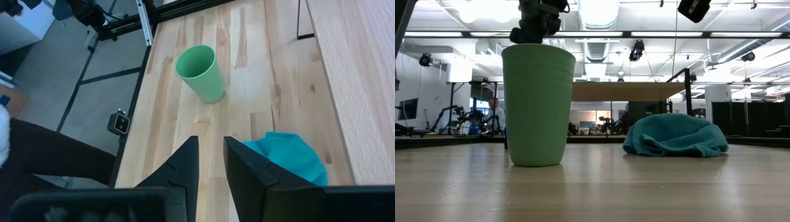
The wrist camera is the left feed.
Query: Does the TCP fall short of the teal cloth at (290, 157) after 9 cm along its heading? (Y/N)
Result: Y.
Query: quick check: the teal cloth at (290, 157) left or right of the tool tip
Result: Should be right.
